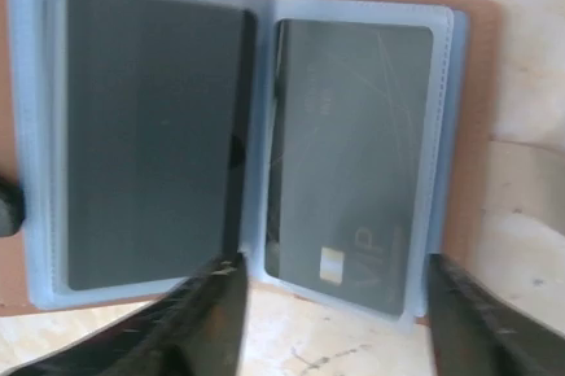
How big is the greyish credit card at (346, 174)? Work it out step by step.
Physical span: about 8.7 cm
Edge pixels: (339, 299), (355, 23)
Span in the image = sqrt((355 - 339)^2 + (299 - 23)^2) = 276 px
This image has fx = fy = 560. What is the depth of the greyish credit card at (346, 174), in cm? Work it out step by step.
Depth = focal length * physical span / span in the image = 560 * 8.7 / 276 = 17.7 cm
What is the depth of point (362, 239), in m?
0.176
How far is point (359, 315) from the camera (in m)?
0.184
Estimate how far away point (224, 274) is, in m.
0.130
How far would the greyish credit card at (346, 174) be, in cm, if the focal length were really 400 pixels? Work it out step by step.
Depth = focal length * physical span / span in the image = 400 * 8.7 / 276 = 12.6 cm
